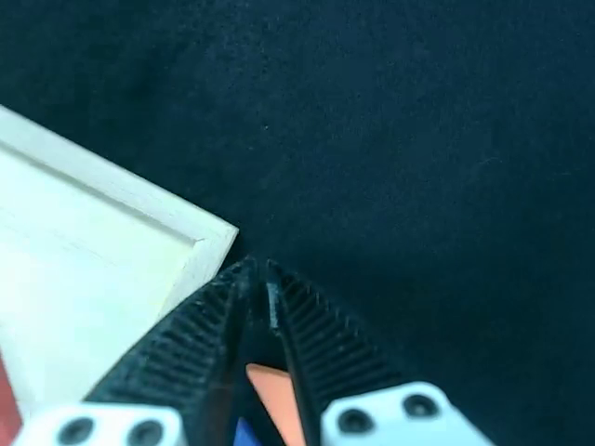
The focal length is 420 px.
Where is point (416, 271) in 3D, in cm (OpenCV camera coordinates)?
(4.4, 1.9, 14.9)

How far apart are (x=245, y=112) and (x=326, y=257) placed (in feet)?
0.188

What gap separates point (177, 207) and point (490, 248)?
0.110 m

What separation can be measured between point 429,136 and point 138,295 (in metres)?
0.114

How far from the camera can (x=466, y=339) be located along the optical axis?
150 millimetres

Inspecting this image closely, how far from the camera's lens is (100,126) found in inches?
5.55

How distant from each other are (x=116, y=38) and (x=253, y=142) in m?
0.057

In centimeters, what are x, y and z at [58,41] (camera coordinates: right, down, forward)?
(-7.8, -5.8, 14.0)

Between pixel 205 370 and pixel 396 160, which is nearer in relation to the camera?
pixel 205 370

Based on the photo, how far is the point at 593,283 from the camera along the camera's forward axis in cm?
15.4

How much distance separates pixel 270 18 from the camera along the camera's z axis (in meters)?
0.146

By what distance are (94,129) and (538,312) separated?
0.167 m

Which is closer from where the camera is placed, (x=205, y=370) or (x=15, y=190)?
(x=205, y=370)

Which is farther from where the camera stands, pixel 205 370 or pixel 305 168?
pixel 305 168

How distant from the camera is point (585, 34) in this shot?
6.11 inches

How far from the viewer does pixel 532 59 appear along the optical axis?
153 mm

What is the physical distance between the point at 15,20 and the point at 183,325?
11.9 centimetres

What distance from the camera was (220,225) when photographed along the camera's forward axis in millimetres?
137

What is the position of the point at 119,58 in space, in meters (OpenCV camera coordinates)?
(-0.058, -0.053, 0.142)

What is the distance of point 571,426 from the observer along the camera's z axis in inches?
6.00

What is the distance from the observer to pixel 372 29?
0.149 m
